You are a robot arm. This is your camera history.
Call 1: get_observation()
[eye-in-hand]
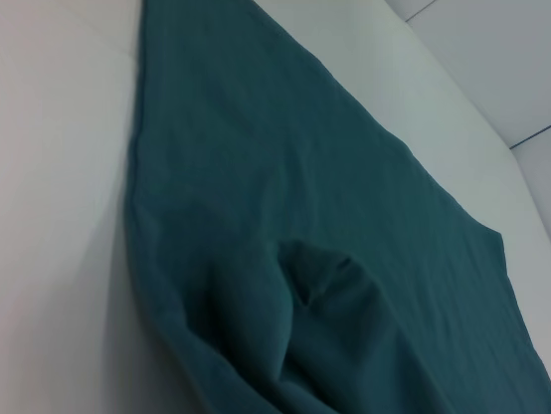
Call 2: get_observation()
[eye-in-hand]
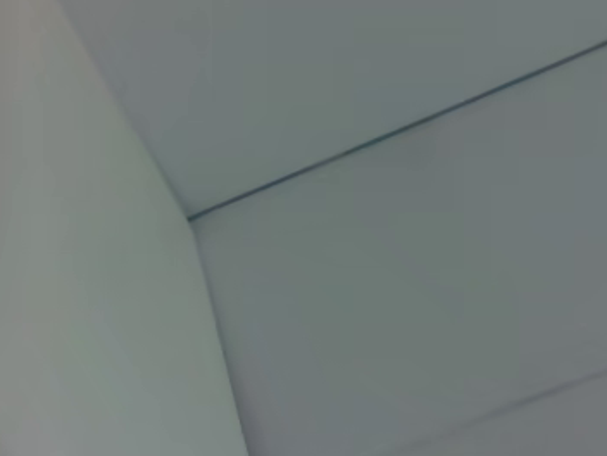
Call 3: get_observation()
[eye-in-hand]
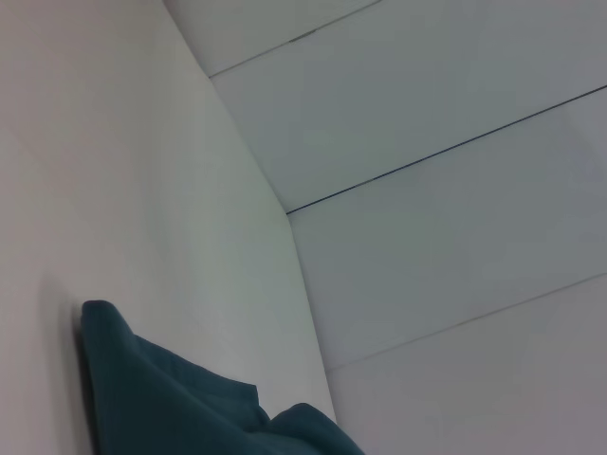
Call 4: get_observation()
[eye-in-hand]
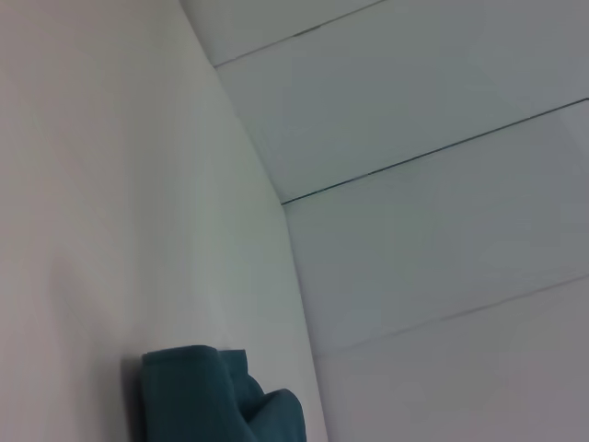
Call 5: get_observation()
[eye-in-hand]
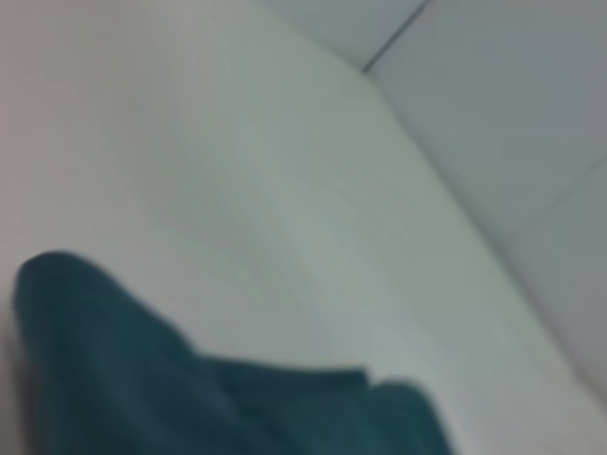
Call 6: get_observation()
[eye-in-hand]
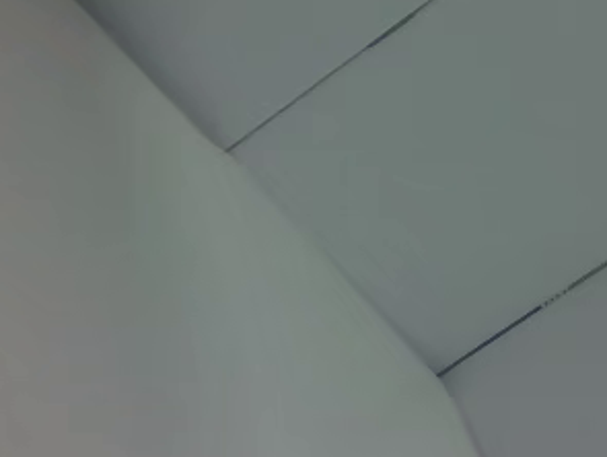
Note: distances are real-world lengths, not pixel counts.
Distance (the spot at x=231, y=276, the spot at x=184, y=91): 22.0 cm
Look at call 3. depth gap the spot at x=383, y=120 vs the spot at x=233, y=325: 49.2 cm
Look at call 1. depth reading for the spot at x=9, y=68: 25.1 cm
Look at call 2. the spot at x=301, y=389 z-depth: 109.7 cm
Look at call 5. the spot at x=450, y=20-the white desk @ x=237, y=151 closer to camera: the white desk @ x=237, y=151
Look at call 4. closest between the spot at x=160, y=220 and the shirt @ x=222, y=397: the shirt @ x=222, y=397
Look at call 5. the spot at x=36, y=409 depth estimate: 30.8 cm
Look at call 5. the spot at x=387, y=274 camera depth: 69.8 cm
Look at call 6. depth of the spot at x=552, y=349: 123.8 cm
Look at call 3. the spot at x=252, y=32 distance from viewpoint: 92.8 cm
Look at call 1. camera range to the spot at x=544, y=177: 111.1 cm
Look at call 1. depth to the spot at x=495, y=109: 109.6 cm
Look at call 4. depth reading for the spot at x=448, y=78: 105.7 cm
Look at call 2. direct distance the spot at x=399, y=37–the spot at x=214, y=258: 32.5 cm
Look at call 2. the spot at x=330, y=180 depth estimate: 124.5 cm
